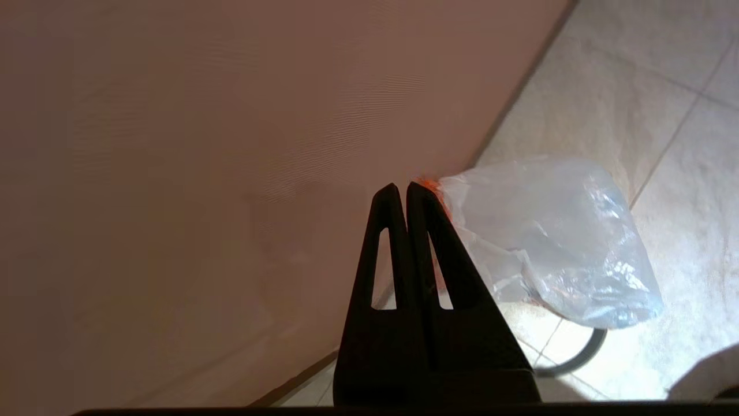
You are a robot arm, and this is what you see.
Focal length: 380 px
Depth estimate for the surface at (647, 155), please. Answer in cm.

Estimated at 73.2 cm.

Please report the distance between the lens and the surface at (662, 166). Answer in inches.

The surface at (662, 166) sits about 28.4 in away.

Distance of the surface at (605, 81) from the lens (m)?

Somewhere near 0.775 m.

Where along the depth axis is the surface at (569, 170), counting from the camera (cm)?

Its depth is about 61.2 cm.

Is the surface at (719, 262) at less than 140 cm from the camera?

yes

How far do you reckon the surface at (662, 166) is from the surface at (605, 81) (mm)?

I get 206 mm.

